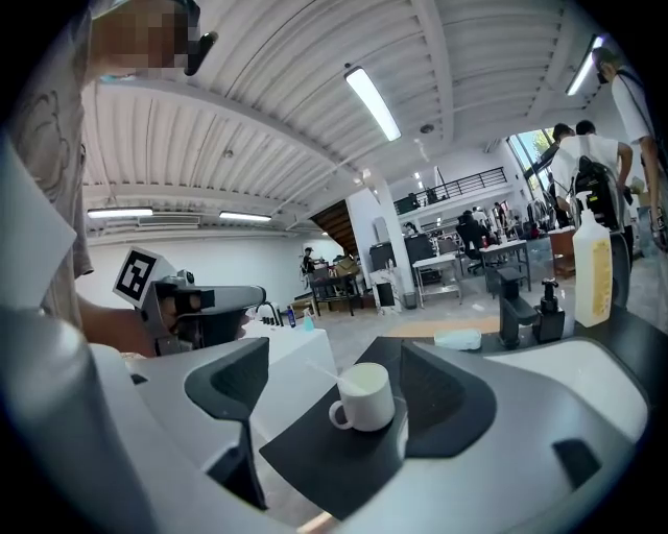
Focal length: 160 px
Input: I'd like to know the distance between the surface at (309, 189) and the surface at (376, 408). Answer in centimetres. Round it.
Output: 376 centimetres
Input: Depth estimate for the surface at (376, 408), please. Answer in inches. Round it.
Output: 7 inches
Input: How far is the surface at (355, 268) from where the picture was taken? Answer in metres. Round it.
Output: 3.94 metres
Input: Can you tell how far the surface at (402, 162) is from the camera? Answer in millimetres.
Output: 2648 millimetres
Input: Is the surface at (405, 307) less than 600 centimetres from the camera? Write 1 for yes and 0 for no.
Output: 1
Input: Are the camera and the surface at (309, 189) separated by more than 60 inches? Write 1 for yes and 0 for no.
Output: 1
